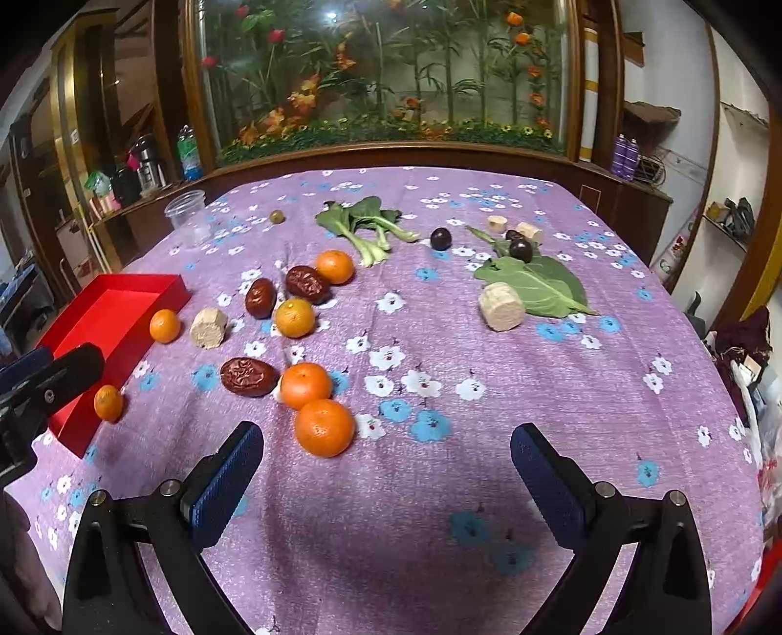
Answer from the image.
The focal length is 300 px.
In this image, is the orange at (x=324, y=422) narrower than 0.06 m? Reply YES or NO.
YES
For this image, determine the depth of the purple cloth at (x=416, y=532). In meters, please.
Around 0.134 m
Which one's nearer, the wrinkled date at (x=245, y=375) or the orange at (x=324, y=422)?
The orange
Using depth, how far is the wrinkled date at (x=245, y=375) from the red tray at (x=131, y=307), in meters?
Around 0.277 m
